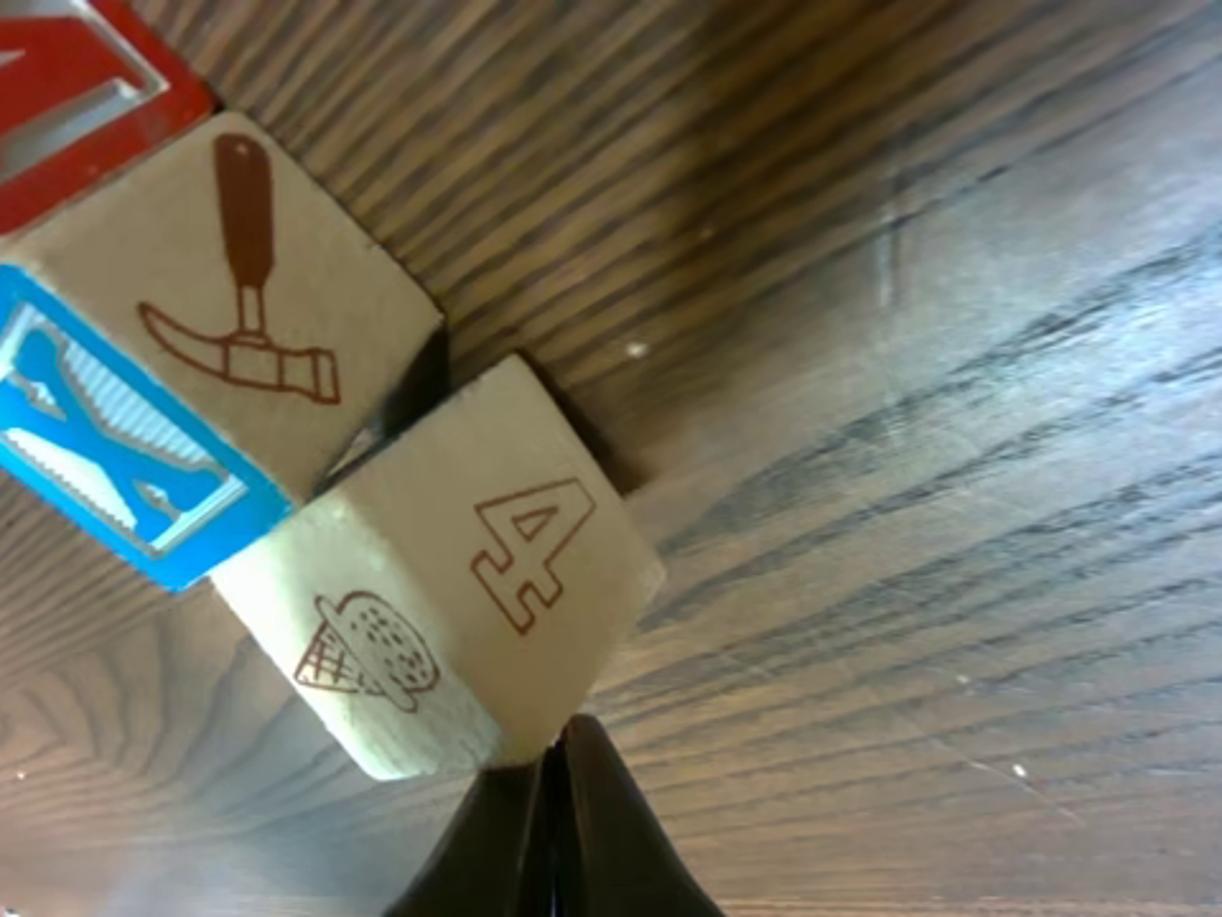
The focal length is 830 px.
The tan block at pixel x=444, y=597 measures 40 mm across.
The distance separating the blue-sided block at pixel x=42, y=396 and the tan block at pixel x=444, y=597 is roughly 41 mm.
